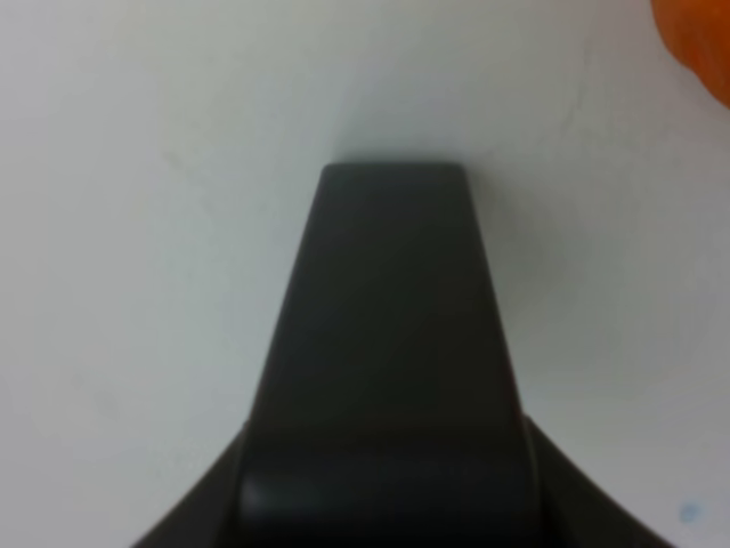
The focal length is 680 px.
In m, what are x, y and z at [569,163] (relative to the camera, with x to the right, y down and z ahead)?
(0.048, -0.027, 0.160)

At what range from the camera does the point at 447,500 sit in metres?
0.080

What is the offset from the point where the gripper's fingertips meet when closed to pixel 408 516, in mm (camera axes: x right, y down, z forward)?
(1, -3, -40)

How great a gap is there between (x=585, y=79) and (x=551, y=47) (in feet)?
0.035

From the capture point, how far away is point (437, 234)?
0.124 meters

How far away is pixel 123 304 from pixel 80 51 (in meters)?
0.066

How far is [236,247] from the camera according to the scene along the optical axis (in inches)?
6.94

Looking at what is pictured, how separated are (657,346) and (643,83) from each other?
7.1cm

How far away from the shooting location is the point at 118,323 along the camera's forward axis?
0.191 m

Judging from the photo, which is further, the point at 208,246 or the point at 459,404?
the point at 208,246

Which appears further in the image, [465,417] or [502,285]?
[502,285]

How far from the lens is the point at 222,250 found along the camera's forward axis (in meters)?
0.177

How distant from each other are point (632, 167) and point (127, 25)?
0.384 ft

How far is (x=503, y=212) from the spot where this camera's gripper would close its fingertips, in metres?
0.073

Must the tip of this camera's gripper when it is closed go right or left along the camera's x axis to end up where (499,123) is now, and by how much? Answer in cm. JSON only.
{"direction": "right", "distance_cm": 2.6}

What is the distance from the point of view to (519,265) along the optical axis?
174 millimetres

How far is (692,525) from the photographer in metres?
0.218

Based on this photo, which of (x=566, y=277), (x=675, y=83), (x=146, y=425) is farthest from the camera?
(x=146, y=425)

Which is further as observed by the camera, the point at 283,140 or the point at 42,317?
the point at 42,317

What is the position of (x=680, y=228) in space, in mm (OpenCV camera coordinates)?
(76, -12, 167)

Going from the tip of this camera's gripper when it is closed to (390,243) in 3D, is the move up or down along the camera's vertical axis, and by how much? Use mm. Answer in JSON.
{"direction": "up", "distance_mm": 37}

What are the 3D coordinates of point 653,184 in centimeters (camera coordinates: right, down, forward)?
(6.7, -2.2, 16.2)

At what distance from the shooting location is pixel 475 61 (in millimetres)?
150

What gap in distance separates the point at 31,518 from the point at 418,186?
18.2cm

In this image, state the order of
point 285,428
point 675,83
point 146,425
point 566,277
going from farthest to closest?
point 146,425
point 566,277
point 675,83
point 285,428

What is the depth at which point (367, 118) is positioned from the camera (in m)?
0.157

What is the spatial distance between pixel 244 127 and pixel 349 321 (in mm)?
76
